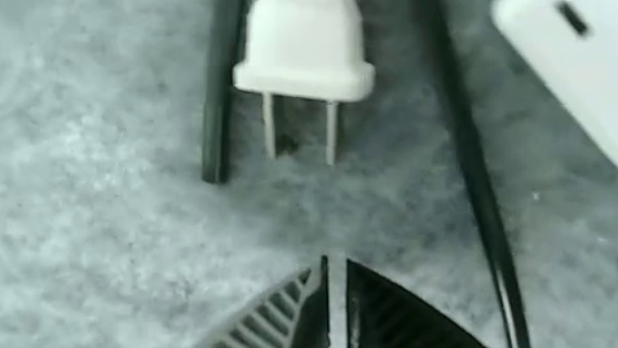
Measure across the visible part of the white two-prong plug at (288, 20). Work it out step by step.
True size: about 2.0 cm
Edge pixels: (247, 20), (361, 20)
Apparent size = 361 - 247 = 114 px
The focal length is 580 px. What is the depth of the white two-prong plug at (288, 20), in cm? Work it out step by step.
Distance = focal length * true size / apparent size = 580 * 2.0 / 114 = 10.2 cm
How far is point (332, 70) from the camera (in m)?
0.100
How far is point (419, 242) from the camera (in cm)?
12.3
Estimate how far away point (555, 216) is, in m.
0.118
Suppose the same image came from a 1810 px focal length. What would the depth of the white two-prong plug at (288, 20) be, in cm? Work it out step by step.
Distance = focal length * true size / apparent size = 1810 * 2.0 / 114 = 31.8 cm
